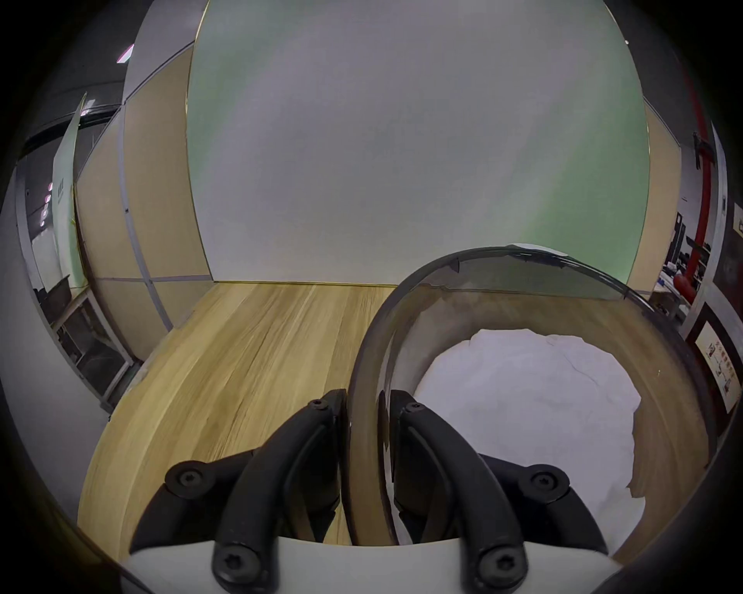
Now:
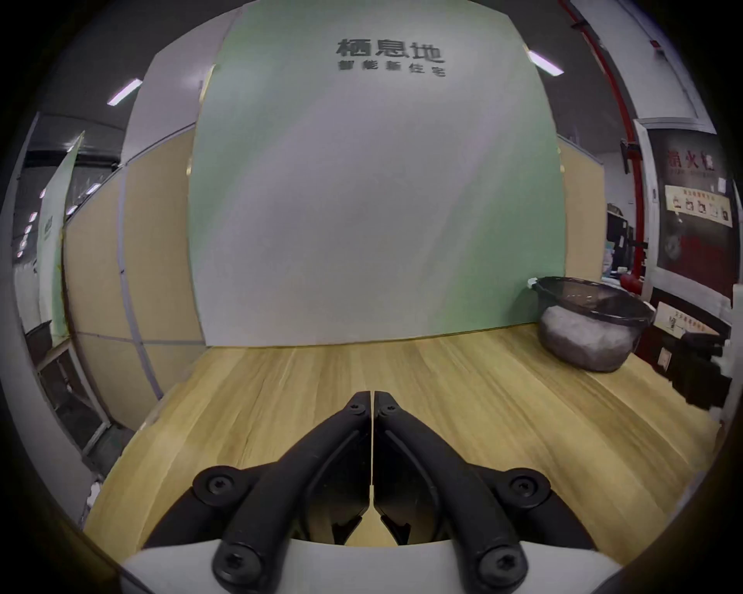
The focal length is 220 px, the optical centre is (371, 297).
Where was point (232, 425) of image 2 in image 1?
[223, 390]
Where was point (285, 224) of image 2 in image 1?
[302, 130]
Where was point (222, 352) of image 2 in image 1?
[229, 287]
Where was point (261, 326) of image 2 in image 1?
[273, 258]
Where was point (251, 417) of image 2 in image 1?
[246, 380]
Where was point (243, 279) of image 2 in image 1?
[251, 201]
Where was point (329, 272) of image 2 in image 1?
[359, 191]
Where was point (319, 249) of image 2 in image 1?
[347, 160]
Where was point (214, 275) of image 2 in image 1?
[217, 200]
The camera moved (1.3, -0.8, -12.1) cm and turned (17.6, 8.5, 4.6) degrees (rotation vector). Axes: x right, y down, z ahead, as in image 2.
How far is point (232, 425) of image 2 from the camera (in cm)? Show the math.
Match in image 1: (223, 390)
Lens distortion: too large to triangulate
Depth: about 27.9 cm
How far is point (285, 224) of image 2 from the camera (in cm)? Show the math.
Match in image 1: (302, 130)
Lens distortion: too large to triangulate
Depth: about 46.7 cm
